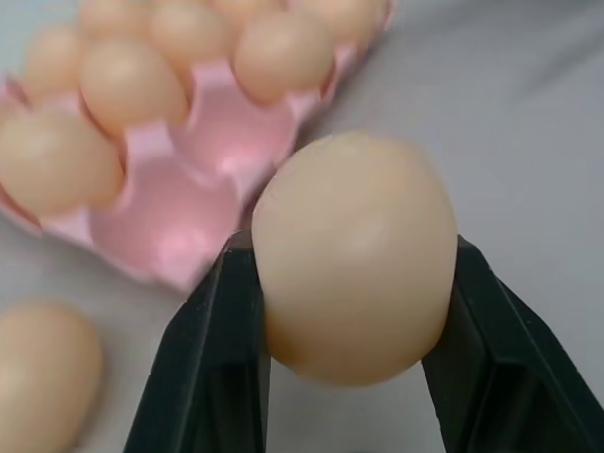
(1) From the camera's viewpoint, is the pink carton at x=166, y=224 closer in than point x=297, y=357?
Solution: nope
(2) distance point x=109, y=396 and the pink carton at x=166, y=224
Solution: 0.058 meters
(3) Guess how far point x=109, y=396 is from the lens.
Solution: 0.134 meters
